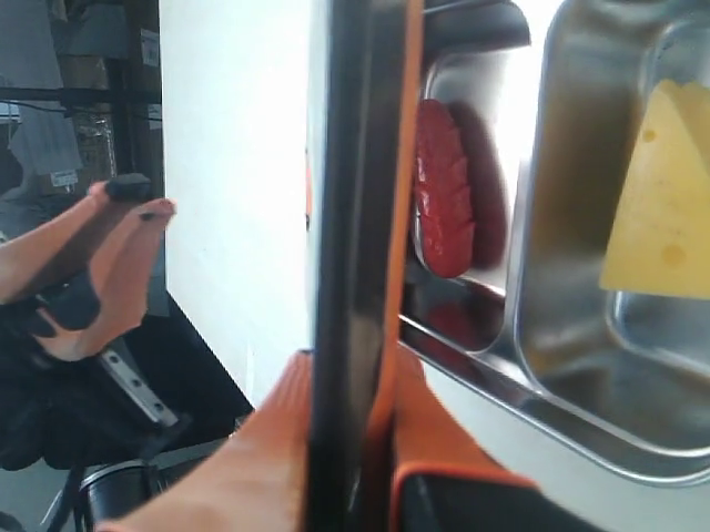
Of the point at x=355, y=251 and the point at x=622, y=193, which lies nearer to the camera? the point at x=355, y=251
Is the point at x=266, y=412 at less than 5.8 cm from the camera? no
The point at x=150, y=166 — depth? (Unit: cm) about 190.6 cm
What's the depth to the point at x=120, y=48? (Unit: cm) about 198.7 cm
